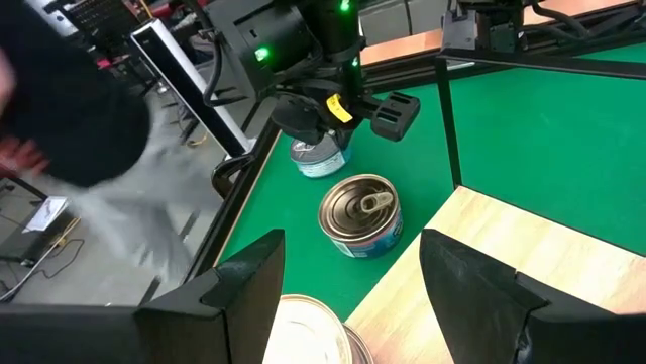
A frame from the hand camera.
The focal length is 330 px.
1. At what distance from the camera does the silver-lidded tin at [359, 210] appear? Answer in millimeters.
328 millimetres
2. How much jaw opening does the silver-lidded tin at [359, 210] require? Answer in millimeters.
81 millimetres
